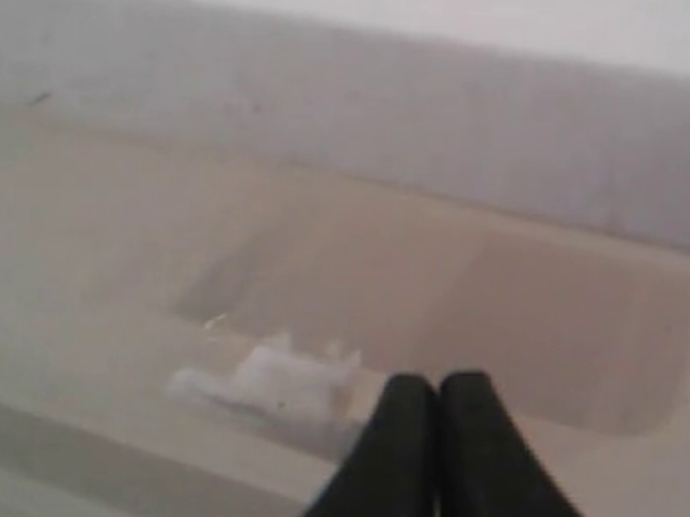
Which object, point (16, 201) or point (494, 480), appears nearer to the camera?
point (494, 480)

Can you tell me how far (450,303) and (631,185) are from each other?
40 millimetres

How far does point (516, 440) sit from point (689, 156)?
0.033 metres

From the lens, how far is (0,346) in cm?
17.4

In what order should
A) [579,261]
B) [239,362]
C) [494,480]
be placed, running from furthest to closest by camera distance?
[239,362] → [579,261] → [494,480]

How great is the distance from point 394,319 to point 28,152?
5.9cm

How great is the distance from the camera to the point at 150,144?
0.434ft

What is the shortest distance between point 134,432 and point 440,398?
77mm

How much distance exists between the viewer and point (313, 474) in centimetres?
15.9

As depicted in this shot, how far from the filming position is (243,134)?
10.6 cm

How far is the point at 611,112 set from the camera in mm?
85

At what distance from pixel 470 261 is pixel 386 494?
0.038m

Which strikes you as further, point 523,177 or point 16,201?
point 16,201

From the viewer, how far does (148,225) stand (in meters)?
0.142

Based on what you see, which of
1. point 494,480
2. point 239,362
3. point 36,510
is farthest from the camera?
point 36,510

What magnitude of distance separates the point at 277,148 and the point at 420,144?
0.056ft

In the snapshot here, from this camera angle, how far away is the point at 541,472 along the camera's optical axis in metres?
0.092

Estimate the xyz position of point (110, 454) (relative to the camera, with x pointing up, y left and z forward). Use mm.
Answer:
(-32, 39, 174)

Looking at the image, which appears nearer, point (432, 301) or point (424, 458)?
point (424, 458)

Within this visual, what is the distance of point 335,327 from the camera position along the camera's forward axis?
13.5 cm

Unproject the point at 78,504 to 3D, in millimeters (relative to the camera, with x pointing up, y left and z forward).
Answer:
(-40, 43, 171)

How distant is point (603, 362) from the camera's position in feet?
0.381

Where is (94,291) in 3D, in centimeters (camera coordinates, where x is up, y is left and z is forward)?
(-0.5, 3.8, 15.6)
